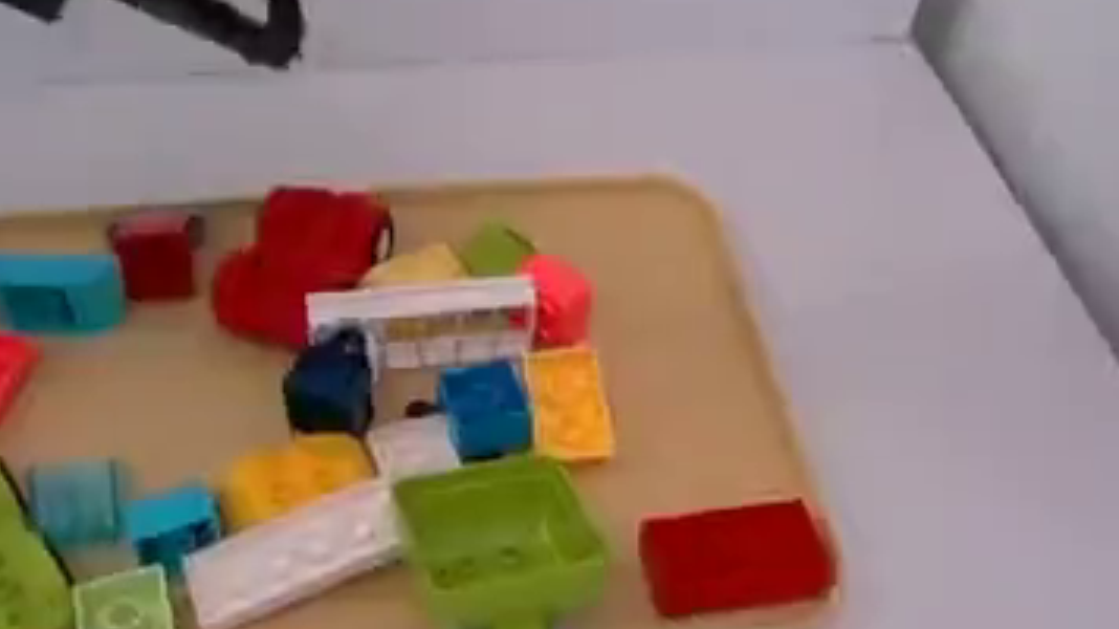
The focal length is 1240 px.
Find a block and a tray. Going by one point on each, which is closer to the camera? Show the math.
Block: at (752, 555), depth ≈ 45.6 cm
Tray: at (171, 397), depth ≈ 53.5 cm
Comparison: 45.6 < 53.5
Closer: block
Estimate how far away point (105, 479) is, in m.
0.479
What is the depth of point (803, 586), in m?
0.455
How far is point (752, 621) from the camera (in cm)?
45.7
